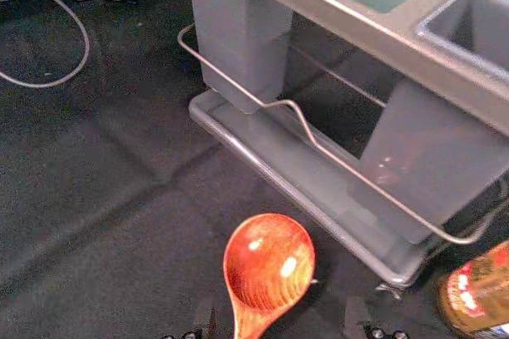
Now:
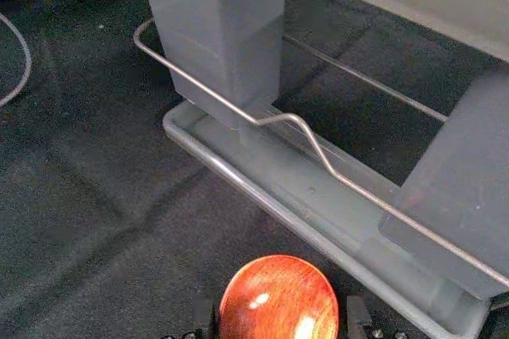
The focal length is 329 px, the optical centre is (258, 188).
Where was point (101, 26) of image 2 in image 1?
[140, 23]
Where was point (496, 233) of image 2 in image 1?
[416, 187]
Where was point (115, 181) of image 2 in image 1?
[148, 148]
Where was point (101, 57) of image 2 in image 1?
[141, 50]
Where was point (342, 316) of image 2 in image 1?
[317, 260]
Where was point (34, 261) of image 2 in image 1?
[84, 202]
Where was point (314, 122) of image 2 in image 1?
[311, 116]
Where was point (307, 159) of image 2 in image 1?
[300, 143]
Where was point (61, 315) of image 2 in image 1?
[104, 242]
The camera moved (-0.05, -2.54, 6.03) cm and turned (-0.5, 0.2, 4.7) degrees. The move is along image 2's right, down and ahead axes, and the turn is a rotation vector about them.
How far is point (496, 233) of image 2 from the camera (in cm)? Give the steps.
In image 1: (416, 187)
Lens distortion: small
With the camera's turn undone = (416, 187) rotated by (0.5, -0.2, -4.7) degrees = (414, 171)
Disparity in x = 414 − 496 = -82 px
Pixels from centre = 414 − 258 = 156 px
Depth = (focal length × move right − pixels from centre × move ahead) / disparity = (329 × (-0.05) − 156 × 6.03) / (-82) = (-16.45 − 940.68) / (-82) = -957.13 / (-82) = 11.7 cm
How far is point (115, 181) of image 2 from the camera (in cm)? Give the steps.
In image 1: (148, 148)
Lens distortion: small
With the camera's turn undone = (148, 148) rotated by (0.5, -0.2, -4.7) degrees = (144, 154)
Disparity in x = 144 − 115 = 29 px
Pixels from centre = 144 − 258 = -114 px
Depth = (focal length × move right − pixels from centre × move ahead) / disparity = (329 × (-0.05) − (-114) × 6.03) / 29 = (-16.45 − (-687.42)) / 29 = 670.97 / 29 = 23.1 cm
